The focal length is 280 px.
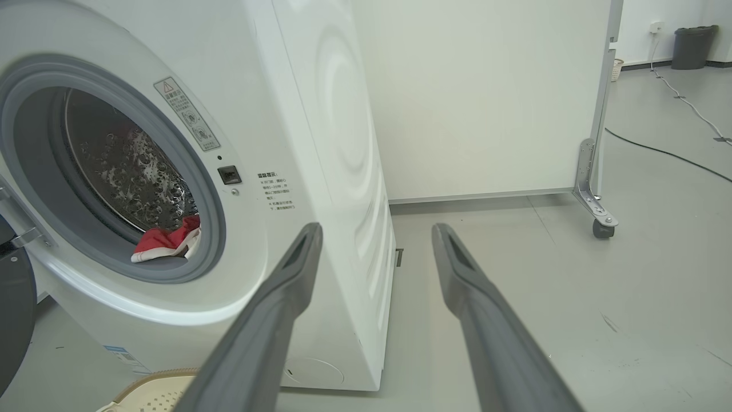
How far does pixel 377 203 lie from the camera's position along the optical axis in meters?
0.647

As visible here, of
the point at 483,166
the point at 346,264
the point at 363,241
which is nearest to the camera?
the point at 346,264

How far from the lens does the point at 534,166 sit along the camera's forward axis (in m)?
0.857

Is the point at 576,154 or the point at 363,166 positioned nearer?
the point at 363,166

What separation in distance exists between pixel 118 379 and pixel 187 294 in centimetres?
48.0

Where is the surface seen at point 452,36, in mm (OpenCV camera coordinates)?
(215, -461, 696)

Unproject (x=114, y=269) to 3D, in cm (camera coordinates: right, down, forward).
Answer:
(-41.1, 7.5, 45.5)

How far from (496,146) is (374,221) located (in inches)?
19.31

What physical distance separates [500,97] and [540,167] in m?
0.257

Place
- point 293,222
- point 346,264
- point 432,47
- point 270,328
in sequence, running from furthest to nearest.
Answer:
1. point 432,47
2. point 346,264
3. point 293,222
4. point 270,328

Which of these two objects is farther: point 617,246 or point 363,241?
point 617,246

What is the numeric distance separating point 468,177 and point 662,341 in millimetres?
597

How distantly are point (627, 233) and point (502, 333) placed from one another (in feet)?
3.283

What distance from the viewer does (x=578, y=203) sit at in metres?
0.942

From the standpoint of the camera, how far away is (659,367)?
47.9 cm

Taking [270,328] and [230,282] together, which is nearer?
[270,328]

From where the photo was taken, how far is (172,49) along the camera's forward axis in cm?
24.1

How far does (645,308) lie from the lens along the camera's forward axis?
0.581m

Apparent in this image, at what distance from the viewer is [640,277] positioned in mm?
649

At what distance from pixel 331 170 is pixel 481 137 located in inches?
24.43

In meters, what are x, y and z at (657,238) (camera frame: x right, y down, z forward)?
(0.792, 0.042, 0.739)

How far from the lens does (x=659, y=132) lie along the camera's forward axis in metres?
1.266

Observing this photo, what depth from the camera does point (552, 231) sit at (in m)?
0.851
